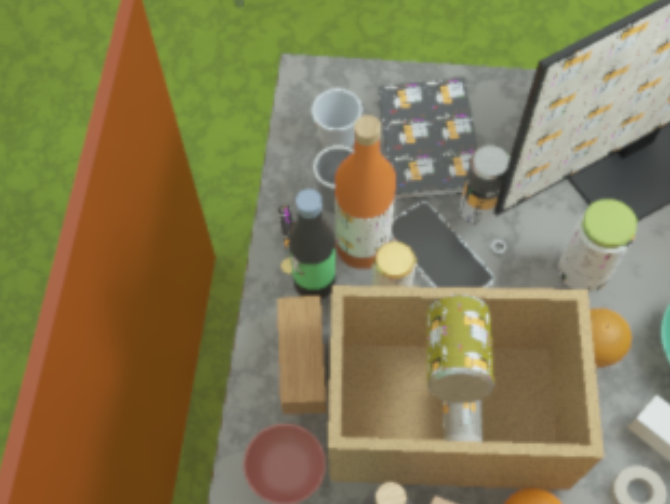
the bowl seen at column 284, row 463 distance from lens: 3.9 feet
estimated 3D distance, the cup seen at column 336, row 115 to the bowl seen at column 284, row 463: 1.7 feet
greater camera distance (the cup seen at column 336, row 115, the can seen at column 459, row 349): The cup
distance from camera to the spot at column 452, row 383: 3.5 feet
